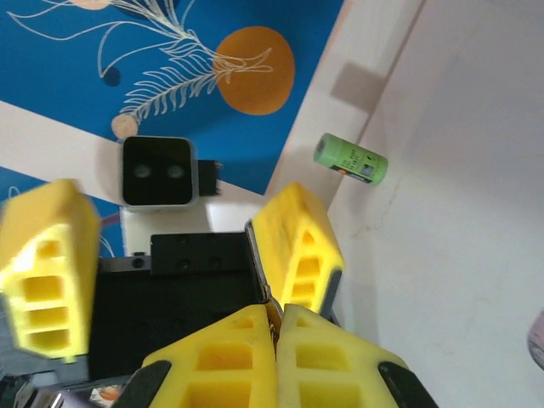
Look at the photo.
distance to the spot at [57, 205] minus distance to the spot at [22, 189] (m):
-0.57
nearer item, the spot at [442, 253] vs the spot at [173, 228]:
spot at [173, 228]
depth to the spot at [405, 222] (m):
0.44
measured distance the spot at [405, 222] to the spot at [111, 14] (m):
0.60
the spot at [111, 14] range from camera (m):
0.59
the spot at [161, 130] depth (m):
0.66
